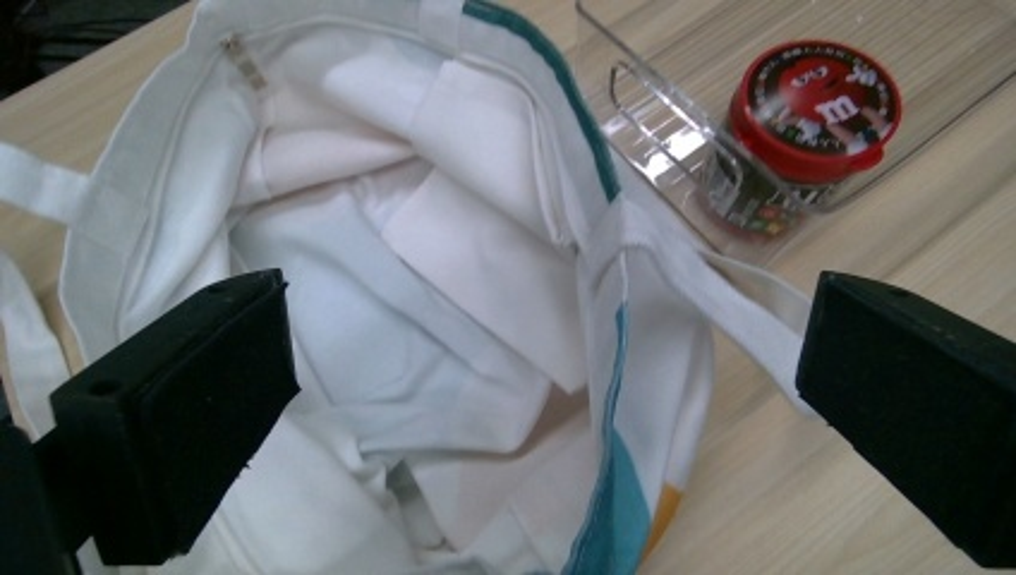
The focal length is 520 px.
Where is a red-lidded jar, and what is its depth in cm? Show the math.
Pixel: (815, 104)
Edges: (731, 105), (860, 170)
Span in the image = √((860 - 731)² + (170 - 105)²) = 144 px
Physical span ≈ 5.8 cm
Depth = focal length × physical span / span in the image = 520 × 5.8 / 144 = 20.9 cm
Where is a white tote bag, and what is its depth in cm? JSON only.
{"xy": [358, 147], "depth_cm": 29.7}
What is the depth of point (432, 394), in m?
0.27
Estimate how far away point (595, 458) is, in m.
0.21
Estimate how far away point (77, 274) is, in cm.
21.4
